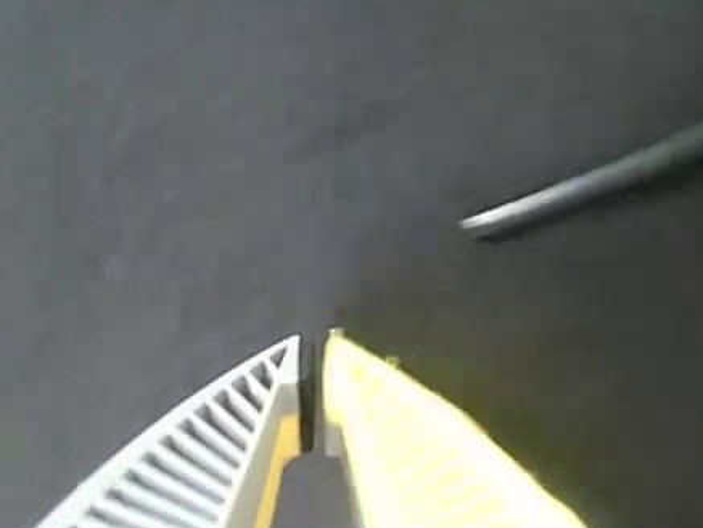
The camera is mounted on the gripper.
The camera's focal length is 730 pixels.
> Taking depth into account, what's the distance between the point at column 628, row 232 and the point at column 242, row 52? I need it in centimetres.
About 8.0 centimetres, straight-line.
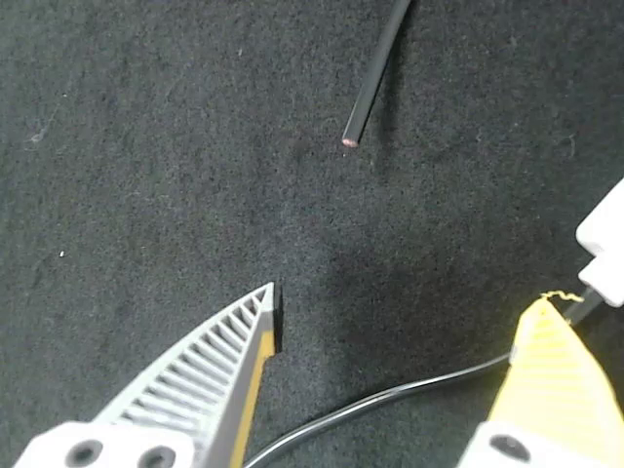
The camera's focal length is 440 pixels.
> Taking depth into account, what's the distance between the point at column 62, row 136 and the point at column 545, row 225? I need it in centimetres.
About 17.7 centimetres, straight-line.
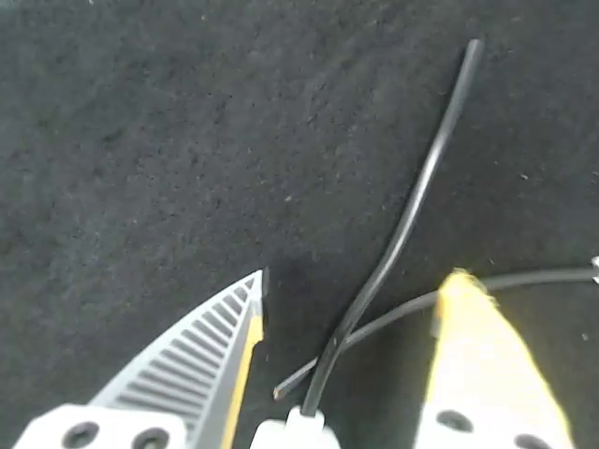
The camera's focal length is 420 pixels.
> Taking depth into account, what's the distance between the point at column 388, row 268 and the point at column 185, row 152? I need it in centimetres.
About 7.9 centimetres, straight-line.
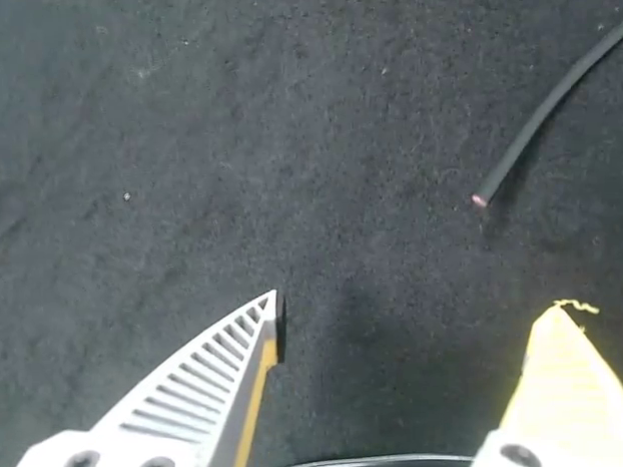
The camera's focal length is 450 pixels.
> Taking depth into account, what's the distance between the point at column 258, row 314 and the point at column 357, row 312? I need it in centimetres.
About 4.3 centimetres, straight-line.
